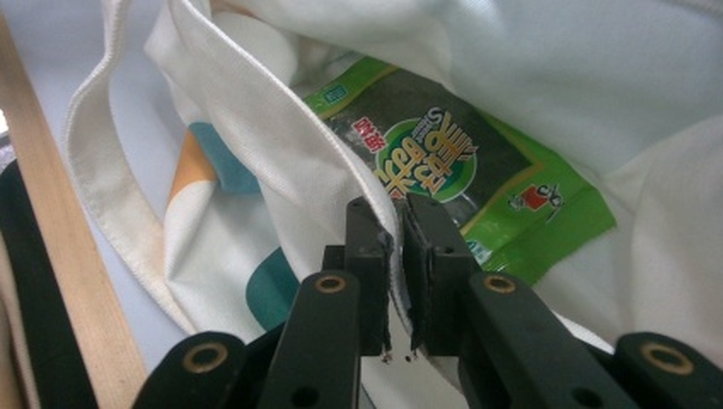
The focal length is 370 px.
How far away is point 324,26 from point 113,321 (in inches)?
7.41

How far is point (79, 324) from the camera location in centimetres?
19.4

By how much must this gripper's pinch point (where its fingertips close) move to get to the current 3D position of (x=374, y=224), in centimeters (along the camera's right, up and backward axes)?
(-0.6, 0.2, 2.6)

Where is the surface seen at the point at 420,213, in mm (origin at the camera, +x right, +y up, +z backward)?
(15, -2, -90)

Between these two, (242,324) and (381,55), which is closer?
(242,324)

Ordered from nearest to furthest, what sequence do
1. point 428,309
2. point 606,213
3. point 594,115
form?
1. point 428,309
2. point 594,115
3. point 606,213

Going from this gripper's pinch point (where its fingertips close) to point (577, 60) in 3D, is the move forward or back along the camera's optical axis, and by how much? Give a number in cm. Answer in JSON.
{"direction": "forward", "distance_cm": 2.4}

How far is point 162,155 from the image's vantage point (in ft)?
0.721

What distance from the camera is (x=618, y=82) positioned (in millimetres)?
132

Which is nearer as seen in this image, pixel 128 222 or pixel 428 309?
pixel 428 309

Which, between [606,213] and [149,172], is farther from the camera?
[149,172]

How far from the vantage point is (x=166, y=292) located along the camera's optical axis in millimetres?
178

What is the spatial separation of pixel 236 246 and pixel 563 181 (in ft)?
0.529

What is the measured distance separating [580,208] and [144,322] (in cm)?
22.0

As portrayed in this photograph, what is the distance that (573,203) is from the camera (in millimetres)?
173

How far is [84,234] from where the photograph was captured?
21.2 cm

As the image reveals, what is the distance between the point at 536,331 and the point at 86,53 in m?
0.321

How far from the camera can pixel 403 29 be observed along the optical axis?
0.179 meters

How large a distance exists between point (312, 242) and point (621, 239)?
0.146m

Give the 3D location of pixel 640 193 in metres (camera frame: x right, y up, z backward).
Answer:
(0.126, 0.005, -0.165)

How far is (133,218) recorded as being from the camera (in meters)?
0.184

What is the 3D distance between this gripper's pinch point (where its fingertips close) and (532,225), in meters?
0.089

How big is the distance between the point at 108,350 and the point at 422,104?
8.16 inches

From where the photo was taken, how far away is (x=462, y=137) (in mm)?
192

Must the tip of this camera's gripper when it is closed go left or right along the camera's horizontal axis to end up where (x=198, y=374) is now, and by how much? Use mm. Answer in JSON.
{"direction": "left", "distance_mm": 32}

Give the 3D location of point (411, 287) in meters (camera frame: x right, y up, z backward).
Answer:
(0.012, -0.019, -0.084)

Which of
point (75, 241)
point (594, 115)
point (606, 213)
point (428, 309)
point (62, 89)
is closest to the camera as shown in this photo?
point (428, 309)
